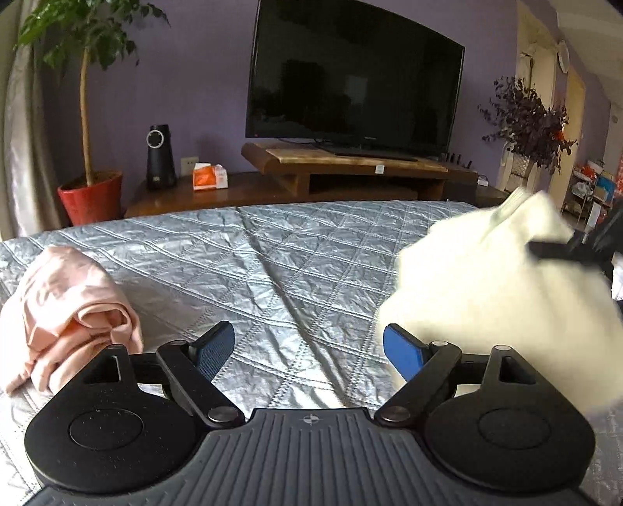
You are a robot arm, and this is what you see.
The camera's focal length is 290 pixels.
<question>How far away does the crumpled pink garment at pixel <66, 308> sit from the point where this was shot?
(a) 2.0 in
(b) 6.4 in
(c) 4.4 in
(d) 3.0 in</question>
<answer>b</answer>
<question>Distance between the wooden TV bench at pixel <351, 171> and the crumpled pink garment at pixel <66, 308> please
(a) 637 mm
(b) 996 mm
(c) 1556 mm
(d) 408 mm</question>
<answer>b</answer>
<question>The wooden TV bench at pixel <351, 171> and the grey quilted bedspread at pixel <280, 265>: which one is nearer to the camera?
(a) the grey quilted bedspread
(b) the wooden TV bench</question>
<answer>a</answer>
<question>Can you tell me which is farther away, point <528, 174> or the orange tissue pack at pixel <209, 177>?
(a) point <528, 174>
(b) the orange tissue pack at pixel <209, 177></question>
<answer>a</answer>
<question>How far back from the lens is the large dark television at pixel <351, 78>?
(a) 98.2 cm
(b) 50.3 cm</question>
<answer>a</answer>
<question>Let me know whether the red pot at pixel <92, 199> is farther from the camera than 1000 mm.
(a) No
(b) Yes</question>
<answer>a</answer>
